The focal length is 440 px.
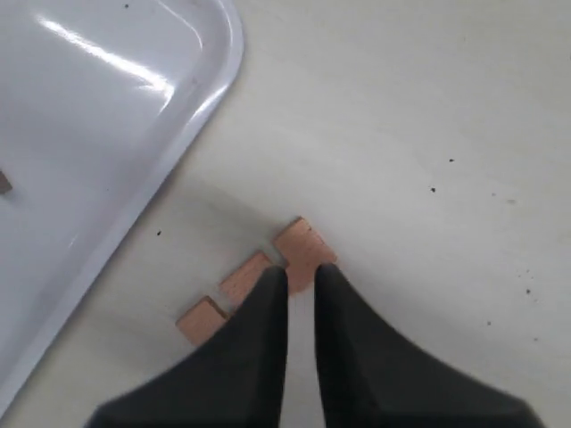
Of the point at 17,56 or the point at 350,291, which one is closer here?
the point at 350,291

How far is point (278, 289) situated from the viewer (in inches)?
3.98

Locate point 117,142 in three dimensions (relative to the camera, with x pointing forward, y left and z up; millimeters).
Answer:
(195, 74, 24)

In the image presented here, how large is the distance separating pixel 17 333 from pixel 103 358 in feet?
0.12

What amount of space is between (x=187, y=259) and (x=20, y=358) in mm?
83

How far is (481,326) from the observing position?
21.1cm

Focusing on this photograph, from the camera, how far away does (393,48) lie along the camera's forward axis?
0.20 metres

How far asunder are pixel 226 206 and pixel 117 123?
0.197 feet

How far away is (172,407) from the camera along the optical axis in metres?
0.06

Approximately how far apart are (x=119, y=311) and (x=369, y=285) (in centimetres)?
11.5

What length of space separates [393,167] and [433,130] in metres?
0.03

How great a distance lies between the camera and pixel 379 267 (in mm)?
206

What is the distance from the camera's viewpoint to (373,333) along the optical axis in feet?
0.27

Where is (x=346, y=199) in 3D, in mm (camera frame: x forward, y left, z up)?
(204, -29, -1)

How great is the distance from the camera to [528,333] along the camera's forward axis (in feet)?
0.70

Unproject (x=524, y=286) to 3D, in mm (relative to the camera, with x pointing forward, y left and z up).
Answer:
(212, -114, -43)

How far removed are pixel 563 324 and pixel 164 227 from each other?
0.640 ft

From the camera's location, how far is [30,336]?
0.19 meters

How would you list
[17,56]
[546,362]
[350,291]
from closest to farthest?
[350,291], [17,56], [546,362]

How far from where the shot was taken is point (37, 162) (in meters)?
0.19

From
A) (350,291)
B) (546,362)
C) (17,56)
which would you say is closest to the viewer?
(350,291)

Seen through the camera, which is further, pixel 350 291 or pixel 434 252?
pixel 434 252
